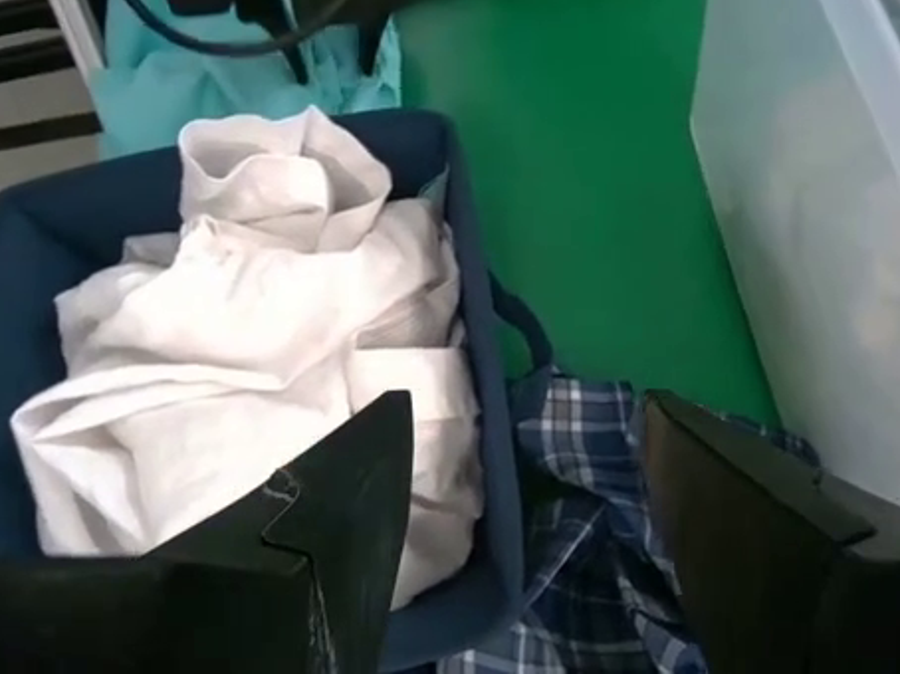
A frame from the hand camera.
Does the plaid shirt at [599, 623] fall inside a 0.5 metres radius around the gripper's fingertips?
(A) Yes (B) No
(A)
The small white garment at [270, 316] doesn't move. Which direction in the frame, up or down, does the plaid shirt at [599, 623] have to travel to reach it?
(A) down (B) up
(B)
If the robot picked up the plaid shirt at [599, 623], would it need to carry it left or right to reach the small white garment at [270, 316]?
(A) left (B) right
(A)
